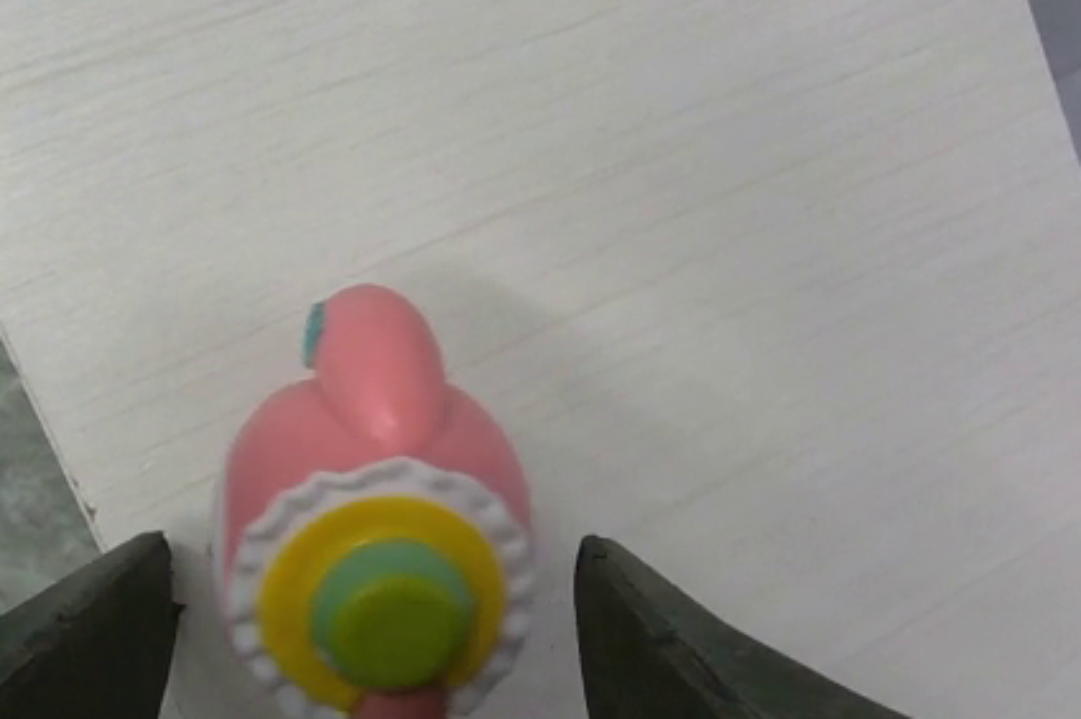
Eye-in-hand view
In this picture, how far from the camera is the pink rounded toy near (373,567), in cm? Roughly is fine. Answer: 10 cm
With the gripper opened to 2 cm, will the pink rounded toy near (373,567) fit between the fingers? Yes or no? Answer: No
